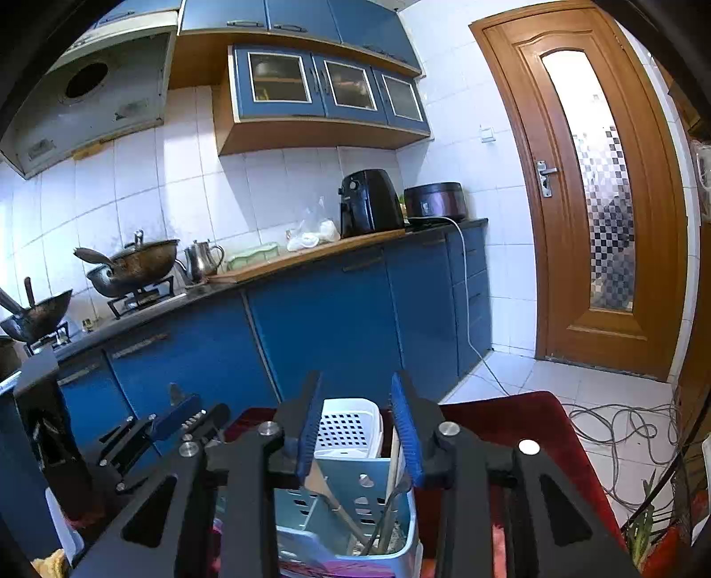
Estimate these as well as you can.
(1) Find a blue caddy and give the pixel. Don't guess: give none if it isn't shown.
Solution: (x=373, y=479)
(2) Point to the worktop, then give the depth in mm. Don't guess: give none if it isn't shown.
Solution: (x=310, y=253), 692 mm
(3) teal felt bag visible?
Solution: nope
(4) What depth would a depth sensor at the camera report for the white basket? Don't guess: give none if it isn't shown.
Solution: 329 mm
